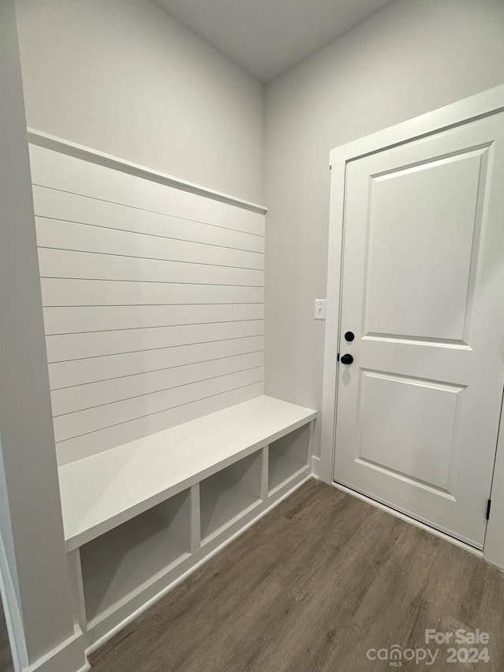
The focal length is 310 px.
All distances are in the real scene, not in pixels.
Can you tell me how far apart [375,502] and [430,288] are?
1.30m

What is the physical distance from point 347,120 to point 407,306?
1133 mm

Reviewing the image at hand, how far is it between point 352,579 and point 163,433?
1180 mm

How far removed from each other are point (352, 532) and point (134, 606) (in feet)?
3.58

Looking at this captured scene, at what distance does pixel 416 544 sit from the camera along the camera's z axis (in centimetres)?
156

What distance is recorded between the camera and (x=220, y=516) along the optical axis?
166cm

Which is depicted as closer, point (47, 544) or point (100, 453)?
point (47, 544)

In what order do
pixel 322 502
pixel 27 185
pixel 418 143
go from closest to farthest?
pixel 27 185 → pixel 418 143 → pixel 322 502

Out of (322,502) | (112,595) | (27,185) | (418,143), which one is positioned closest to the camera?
(27,185)

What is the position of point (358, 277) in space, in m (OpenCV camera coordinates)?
(0.63, -0.34, 1.81)

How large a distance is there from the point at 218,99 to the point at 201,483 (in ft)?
8.05

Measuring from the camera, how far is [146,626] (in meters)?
1.18

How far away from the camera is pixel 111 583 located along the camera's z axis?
1274 mm

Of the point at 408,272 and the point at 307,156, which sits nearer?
the point at 408,272

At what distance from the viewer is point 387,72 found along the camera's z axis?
1607 mm

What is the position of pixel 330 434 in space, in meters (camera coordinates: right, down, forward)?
(0.52, 0.65, 2.04)

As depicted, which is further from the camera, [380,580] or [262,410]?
[262,410]

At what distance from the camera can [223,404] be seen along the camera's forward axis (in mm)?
2156

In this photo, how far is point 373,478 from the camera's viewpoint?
1.88 m

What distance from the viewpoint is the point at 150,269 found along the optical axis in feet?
5.56

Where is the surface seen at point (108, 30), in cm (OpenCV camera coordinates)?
(-67, -143, 144)

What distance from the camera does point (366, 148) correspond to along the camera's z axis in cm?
170

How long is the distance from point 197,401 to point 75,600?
1.09 m
